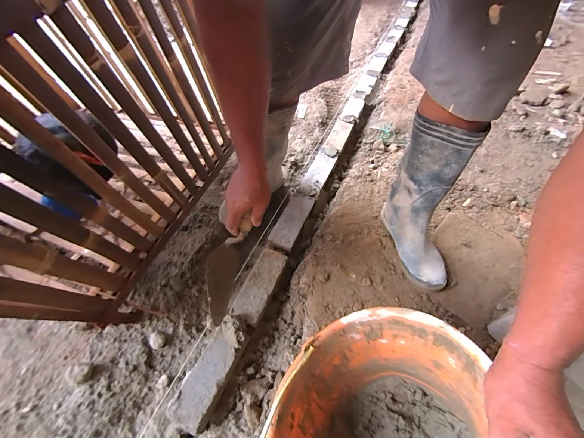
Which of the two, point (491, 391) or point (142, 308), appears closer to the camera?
point (491, 391)

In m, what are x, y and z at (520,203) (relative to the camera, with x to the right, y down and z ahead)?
(0.684, -0.046, 0.747)

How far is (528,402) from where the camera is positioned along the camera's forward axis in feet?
0.763

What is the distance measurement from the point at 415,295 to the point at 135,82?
2.455 feet

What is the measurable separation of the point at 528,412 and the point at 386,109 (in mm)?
1106

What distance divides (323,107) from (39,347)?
1250 mm

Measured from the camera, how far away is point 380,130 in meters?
1.017

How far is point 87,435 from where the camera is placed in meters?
0.513

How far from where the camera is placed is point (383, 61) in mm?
1335

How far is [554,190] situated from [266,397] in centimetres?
59.0

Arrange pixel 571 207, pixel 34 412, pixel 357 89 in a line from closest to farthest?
1. pixel 571 207
2. pixel 34 412
3. pixel 357 89

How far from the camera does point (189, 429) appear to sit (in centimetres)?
47.2

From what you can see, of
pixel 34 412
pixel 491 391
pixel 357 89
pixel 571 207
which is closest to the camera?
pixel 571 207

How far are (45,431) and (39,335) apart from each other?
0.222 metres

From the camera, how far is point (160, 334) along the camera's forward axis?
0.636 metres

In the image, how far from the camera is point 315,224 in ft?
2.579

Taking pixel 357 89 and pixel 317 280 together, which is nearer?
pixel 317 280

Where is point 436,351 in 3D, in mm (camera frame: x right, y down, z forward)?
(219, 201, 380)

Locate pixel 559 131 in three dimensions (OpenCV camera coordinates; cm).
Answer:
(100.5, -32.7, 93.6)

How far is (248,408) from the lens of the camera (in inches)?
19.92

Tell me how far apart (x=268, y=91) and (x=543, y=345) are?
463 millimetres

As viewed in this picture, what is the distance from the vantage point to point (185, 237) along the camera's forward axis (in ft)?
2.565

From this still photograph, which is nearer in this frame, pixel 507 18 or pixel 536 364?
pixel 536 364
